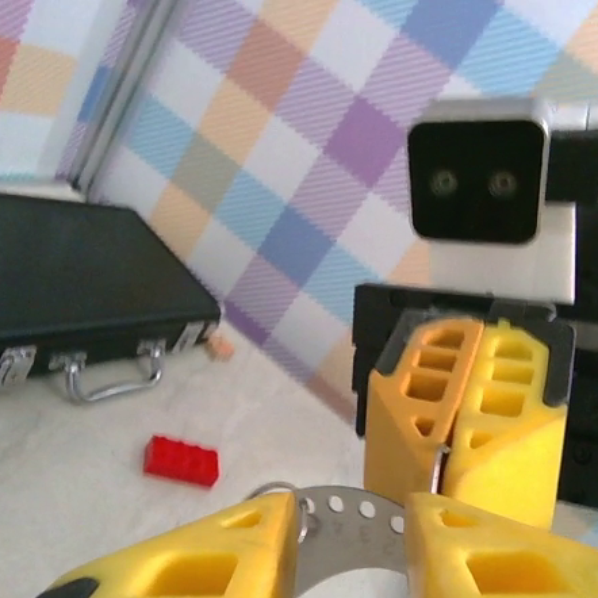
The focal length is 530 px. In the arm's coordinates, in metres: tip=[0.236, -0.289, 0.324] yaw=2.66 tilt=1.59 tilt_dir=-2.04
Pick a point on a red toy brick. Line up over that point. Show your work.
Red toy brick: pixel (173, 460)
Where the gripper would land: below the picture
Offset right in the picture: about 0.001 m
Offset up in the picture: about 0.302 m
Picture right, in the arm's axes = (cos(yaw), sin(yaw)) = (cos(2.66), sin(2.66)) = (-0.886, 0.463)
Picture up, in the arm's axes = (-sin(yaw), cos(yaw)) = (-0.463, -0.886)
Move = offset right * picture right + offset up * picture up = 0.001 * (-0.886, 0.463) + 0.302 * (-0.463, -0.886) = (-0.141, -0.267) m
New position = tip + move = (0.236, -0.289) + (-0.141, -0.267) = (0.095, -0.556) m
Distance to move = sqrt((-0.141)^2 + (-0.267)^2) = 0.302 m
Lined up to begin with (within 0.02 m)? 0.302 >= 0.02, so no
